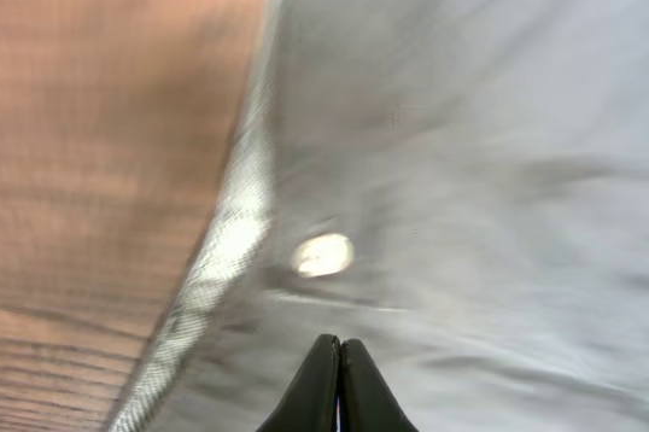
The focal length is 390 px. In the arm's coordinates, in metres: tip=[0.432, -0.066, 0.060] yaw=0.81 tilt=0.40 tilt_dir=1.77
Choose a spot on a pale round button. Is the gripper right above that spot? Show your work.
Pale round button: pixel (322, 257)
Spot straight below the gripper: (300, 276)
Offset right in the picture: about 0.009 m
Offset up in the picture: about 0.008 m
Picture right, in the arm's axes = (cos(yaw), sin(yaw)) = (cos(0.81), sin(0.81)) = (0.689, 0.724)
Picture up, in the arm's axes = (-sin(yaw), cos(yaw)) = (-0.724, 0.689)
Move = offset right * picture right + offset up * picture up = 0.009 * (0.689, 0.724) + 0.008 * (-0.724, 0.689) = (0.000, 0.012) m
Goal = tip + move = (0.432, -0.066) + (0.000, 0.012) = (0.432, -0.054) m
Distance to move = sqrt(0.000^2 + 0.012^2) = 0.012 m
Lined up (within 0.02 m)? 0.012 < 0.02, so yes
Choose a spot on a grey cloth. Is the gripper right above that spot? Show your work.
Grey cloth: pixel (502, 124)
Spot straight below the gripper: (300, 276)
Offset right in the picture: about 0.090 m
Offset up in the picture: about 0.064 m
Picture right, in the arm's axes = (cos(yaw), sin(yaw)) = (cos(0.81), sin(0.81)) = (0.689, 0.724)
Picture up, in the arm's axes = (-sin(yaw), cos(yaw)) = (-0.724, 0.689)
Move = offset right * picture right + offset up * picture up = 0.090 * (0.689, 0.724) + 0.064 * (-0.724, 0.689) = (0.016, 0.109) m
Goal = tip + move = (0.432, -0.066) + (0.016, 0.109) = (0.448, 0.043) m
Distance to move = sqrt(0.016^2 + 0.109^2) = 0.110 m
Lined up (within 0.02 m)? 0.110 >= 0.02, so no
